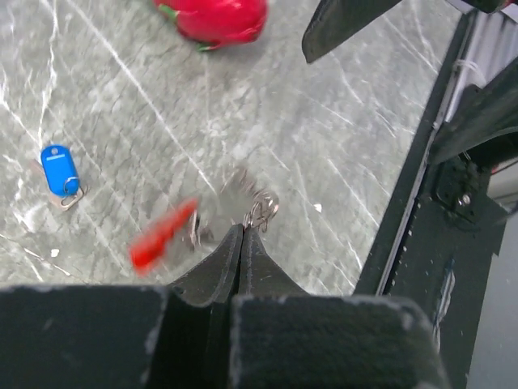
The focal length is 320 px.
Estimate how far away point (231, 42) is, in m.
0.305
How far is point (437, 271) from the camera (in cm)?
35.4
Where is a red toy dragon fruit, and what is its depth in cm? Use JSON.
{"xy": [216, 23], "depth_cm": 28.6}
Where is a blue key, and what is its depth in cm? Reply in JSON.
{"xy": [58, 165], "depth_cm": 26.8}
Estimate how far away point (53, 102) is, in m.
0.285
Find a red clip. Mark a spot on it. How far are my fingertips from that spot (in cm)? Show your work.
Where the fingertips would meet: at (245, 234), depth ~ 14.9 cm
Red clip: at (148, 249), depth ~ 27.5 cm
Ahead = object depth - fingertip depth = 27.5 - 14.9 = 12.6 cm
Right of the fingertips ~ -8.9 cm
Down from the fingertips ~ 2.8 cm
Straight-line distance = sqrt(ahead**2 + right**2 + down**2) = sqrt(12.6**2 + (-8.9)**2 + 2.8**2) = 15.7 cm
